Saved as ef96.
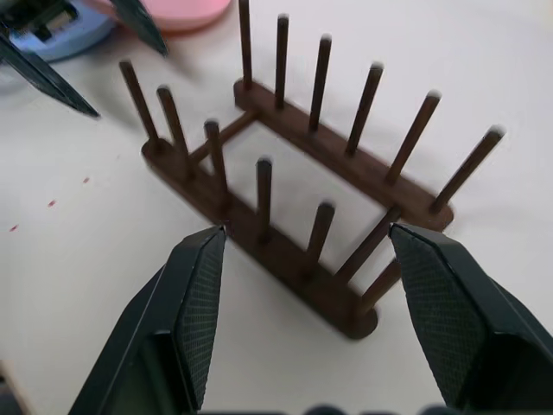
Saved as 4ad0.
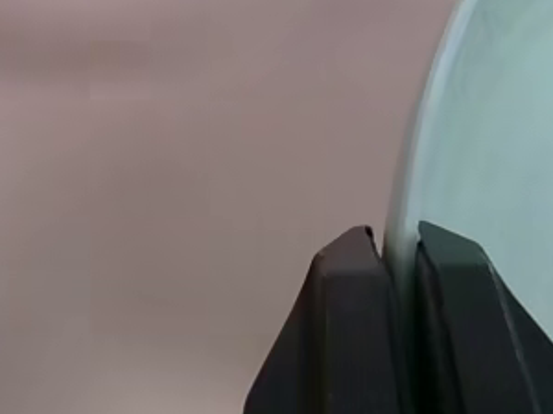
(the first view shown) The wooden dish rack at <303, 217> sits 25.2 cm from the camera.
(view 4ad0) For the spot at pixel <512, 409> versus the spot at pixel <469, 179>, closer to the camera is the spot at pixel <512, 409>.
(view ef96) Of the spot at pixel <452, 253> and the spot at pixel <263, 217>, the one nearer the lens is the spot at pixel <452, 253>.
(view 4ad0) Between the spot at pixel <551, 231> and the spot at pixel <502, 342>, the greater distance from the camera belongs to the spot at pixel <551, 231>.
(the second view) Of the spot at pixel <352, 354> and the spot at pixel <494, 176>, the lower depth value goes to the spot at pixel <352, 354>.
